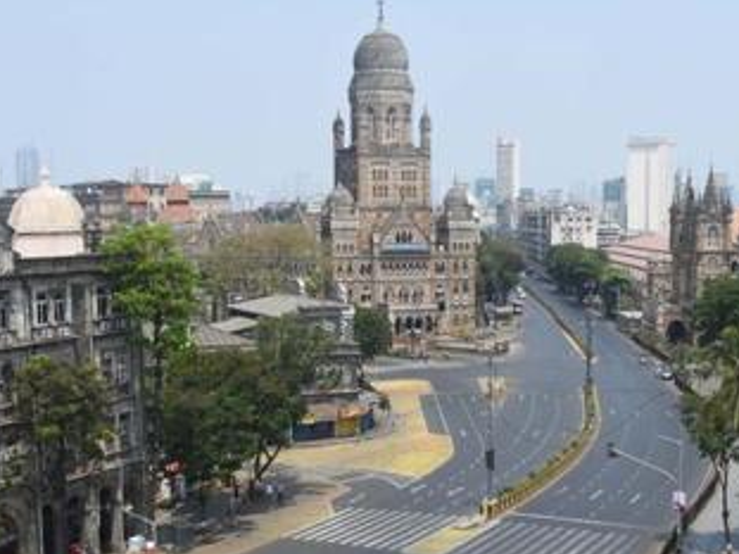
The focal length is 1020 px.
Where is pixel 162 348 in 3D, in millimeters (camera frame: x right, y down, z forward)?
(-11009, 3818, 56105)

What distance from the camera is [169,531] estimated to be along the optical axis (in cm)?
5984

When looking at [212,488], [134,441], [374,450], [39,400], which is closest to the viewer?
[39,400]

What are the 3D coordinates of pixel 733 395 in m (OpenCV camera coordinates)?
(17.78, 5.82, 48.80)

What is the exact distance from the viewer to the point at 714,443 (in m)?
51.1

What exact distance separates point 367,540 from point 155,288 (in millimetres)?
17930

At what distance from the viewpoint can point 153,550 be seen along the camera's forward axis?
53.8m

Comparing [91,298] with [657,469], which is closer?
[91,298]

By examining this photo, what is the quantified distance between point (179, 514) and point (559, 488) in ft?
80.5

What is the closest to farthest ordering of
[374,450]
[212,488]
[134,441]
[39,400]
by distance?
[39,400] < [134,441] < [212,488] < [374,450]

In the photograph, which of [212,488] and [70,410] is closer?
[70,410]

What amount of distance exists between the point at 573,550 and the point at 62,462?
26.7 metres

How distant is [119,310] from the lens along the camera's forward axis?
54.7m

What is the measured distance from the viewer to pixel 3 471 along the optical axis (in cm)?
4915

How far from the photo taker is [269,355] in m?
67.5

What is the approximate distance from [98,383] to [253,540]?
13.8m

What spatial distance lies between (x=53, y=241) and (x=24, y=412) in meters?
11.6

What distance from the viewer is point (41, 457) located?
50924mm

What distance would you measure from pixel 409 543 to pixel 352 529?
4.27 m

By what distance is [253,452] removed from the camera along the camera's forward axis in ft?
198

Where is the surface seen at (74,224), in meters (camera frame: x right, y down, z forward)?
(-15.96, -2.86, 57.29)

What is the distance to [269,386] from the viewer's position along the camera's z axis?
6093 centimetres

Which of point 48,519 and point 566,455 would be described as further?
point 566,455
